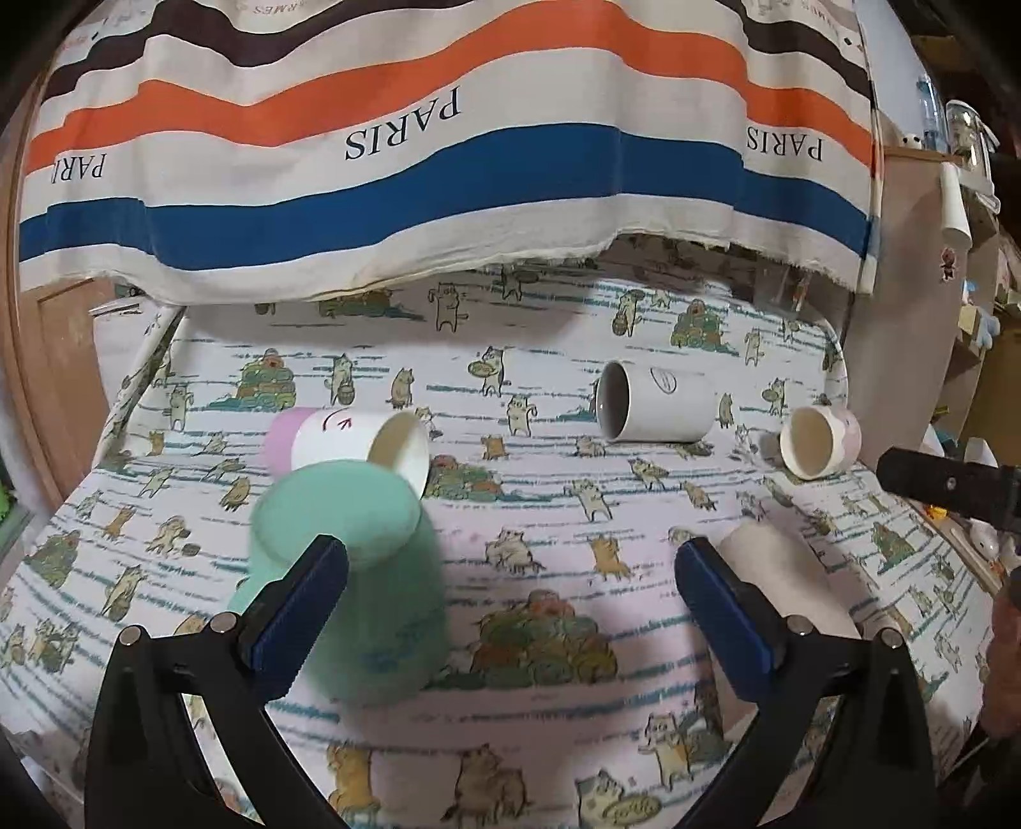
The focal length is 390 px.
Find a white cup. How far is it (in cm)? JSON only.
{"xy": [654, 404], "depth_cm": 35.3}
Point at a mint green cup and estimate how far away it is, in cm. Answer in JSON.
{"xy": [384, 640], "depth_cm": 12.5}
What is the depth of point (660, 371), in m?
0.370
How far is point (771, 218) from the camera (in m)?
0.374
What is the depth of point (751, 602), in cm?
7.2
